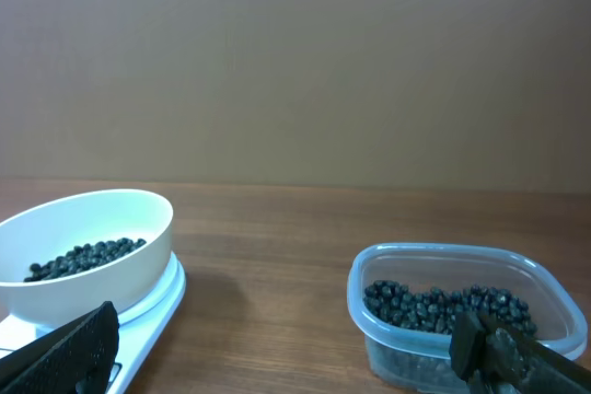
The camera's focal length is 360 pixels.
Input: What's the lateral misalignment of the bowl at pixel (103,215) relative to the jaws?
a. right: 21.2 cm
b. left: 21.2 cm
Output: b. left: 21.2 cm
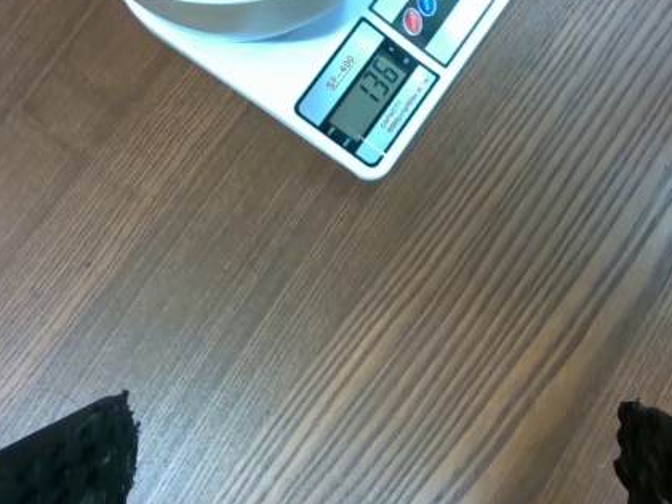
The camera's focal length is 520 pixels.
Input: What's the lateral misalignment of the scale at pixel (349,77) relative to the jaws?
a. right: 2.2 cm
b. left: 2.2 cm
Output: b. left: 2.2 cm
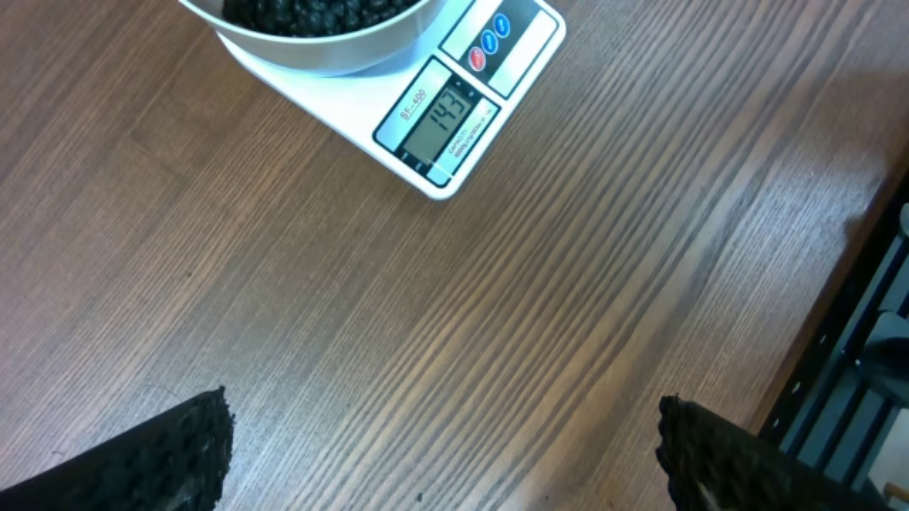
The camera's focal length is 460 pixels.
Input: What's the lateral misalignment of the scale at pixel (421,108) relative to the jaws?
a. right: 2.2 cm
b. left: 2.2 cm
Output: b. left: 2.2 cm
